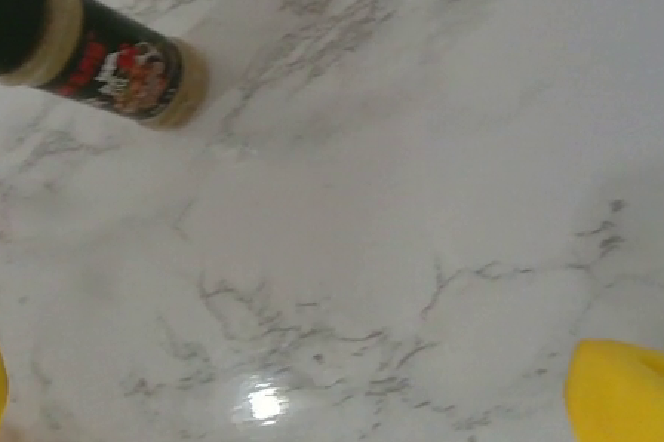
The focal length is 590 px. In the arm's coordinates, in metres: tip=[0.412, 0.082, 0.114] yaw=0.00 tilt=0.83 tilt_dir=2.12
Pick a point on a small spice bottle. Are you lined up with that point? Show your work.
Small spice bottle: pixel (46, 40)
Spot straight below the gripper: (453, 332)
Offset right in the image ≈ -0.098 m
Offset up in the image ≈ 0.086 m
Image right, in the arm's axes = (cos(yaw), sin(yaw)) = (cos(0.00), sin(0.00)) = (1.000, 0.000)
Image up, in the arm's axes = (-sin(yaw), cos(yaw)) = (0.000, 1.000)
Move = offset right × image right + offset up × image up = -0.098 × (1.000, 0.000) + 0.086 × (0.000, 1.000) = (-0.098, 0.086) m
New position = tip + move = (0.412, 0.082) + (-0.098, 0.086) = (0.314, 0.168) m
Length of the move = √((-0.098)² + 0.086²) = 0.130 m
Lined up (within 0.02 m)? 0.130 ≥ 0.02, so no
